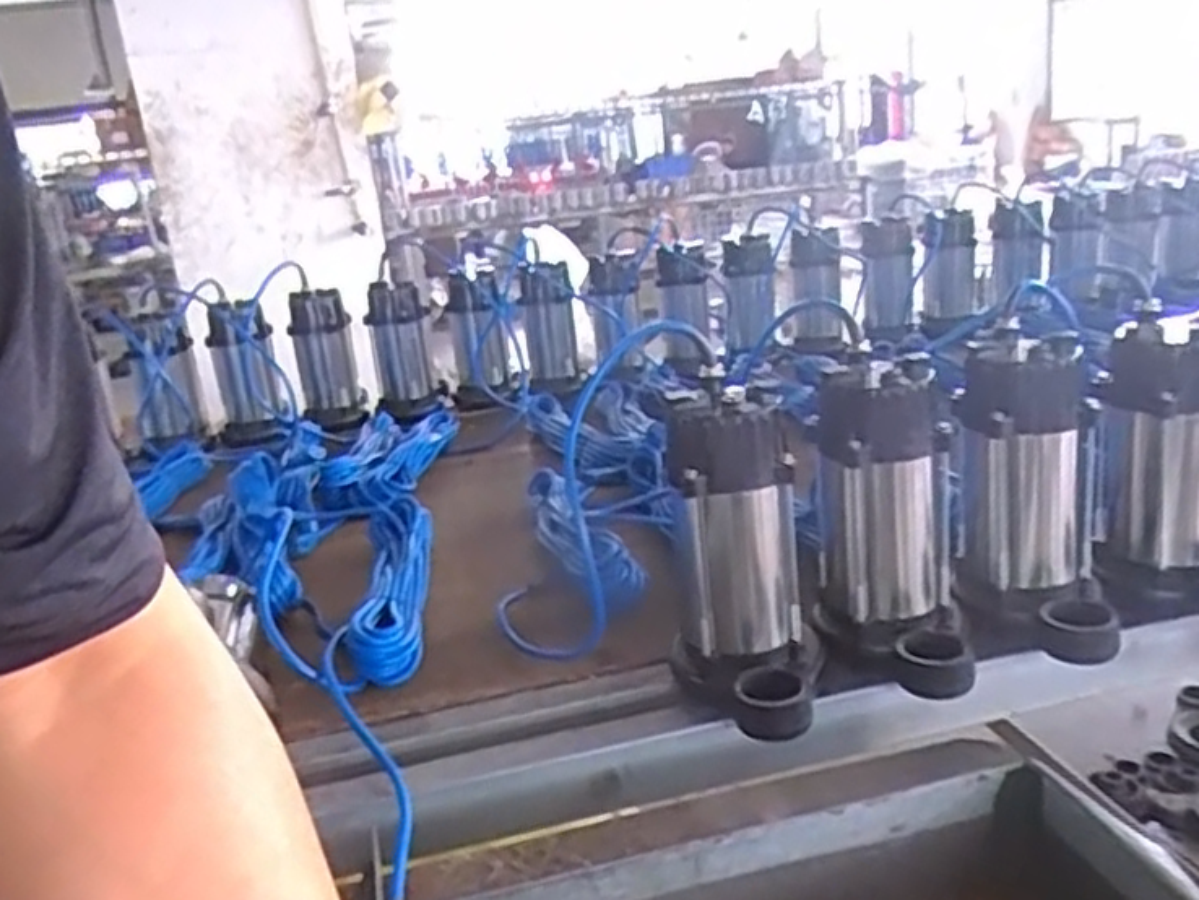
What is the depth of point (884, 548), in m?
0.734
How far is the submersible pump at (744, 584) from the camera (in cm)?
76.0
